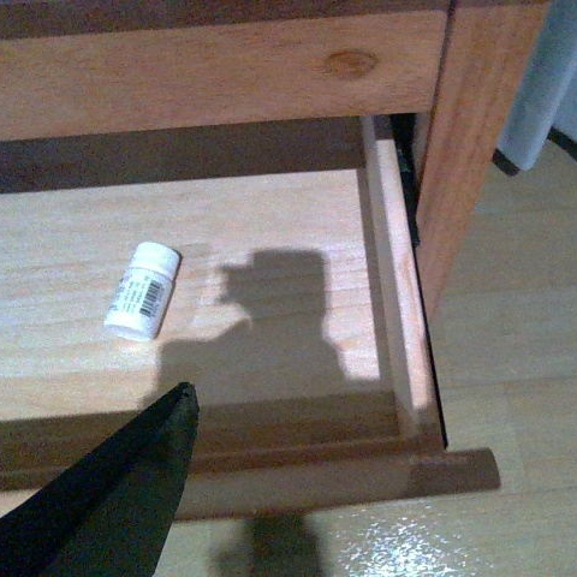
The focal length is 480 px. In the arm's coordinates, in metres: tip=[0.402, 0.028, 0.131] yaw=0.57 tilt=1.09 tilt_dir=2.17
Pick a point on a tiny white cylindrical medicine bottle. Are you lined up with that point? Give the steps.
Tiny white cylindrical medicine bottle: pixel (143, 290)
Spot straight below the gripper: (379, 484)
Gap right in the picture ≈ -0.136 m
Gap up in the picture ≈ 0.117 m
Picture right, in the arm's axes = (cos(yaw), sin(yaw)) = (cos(0.57), sin(0.57)) = (0.842, 0.540)
Picture up, in the arm's axes = (-sin(yaw), cos(yaw)) = (-0.540, 0.842)
Move = gap right × picture right + gap up × picture up = -0.136 × (0.842, 0.540) + 0.117 × (-0.540, 0.842) = (-0.178, 0.025) m
Target = tip + move = (0.402, 0.028) + (-0.178, 0.025) = (0.224, 0.053) m
Distance to move = √((-0.178)² + 0.025²) = 0.180 m
Lined up (within 0.02 m)? 0.180 ≥ 0.02, so no
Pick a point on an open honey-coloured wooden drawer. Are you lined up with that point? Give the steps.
Open honey-coloured wooden drawer: pixel (392, 302)
Spot straight below the gripper: (379, 484)
Gap right in the picture ≈ 0.009 m
Gap up in the picture ≈ 0.095 m
Picture right, in the arm's axes = (cos(yaw), sin(yaw)) = (cos(0.57), sin(0.57)) = (0.842, 0.540)
Picture up, in the arm's axes = (-sin(yaw), cos(yaw)) = (-0.540, 0.842)
Move = gap right × picture right + gap up × picture up = 0.009 × (0.842, 0.540) + 0.095 × (-0.540, 0.842) = (-0.044, 0.085) m
Target = tip + move = (0.402, 0.028) + (-0.044, 0.085) = (0.358, 0.113) m
Distance to move = √((-0.044)² + 0.085²) = 0.096 m
Lined up (within 0.02 m)? 0.096 ≥ 0.02, so no
